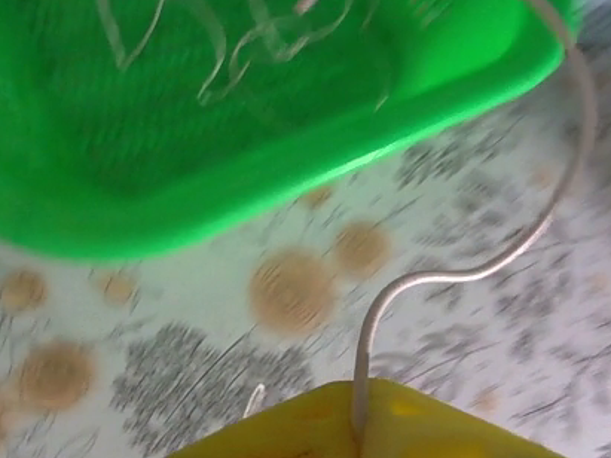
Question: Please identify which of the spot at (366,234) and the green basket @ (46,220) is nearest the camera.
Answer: green basket @ (46,220)

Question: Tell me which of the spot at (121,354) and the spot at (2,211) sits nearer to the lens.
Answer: spot at (2,211)

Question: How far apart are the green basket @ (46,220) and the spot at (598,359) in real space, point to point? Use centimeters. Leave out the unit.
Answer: 27.8

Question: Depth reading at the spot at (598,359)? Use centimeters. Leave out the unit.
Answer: 30.5

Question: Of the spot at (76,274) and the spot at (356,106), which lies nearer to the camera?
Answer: spot at (76,274)

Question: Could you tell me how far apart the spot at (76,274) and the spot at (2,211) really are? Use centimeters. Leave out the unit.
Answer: 9.6

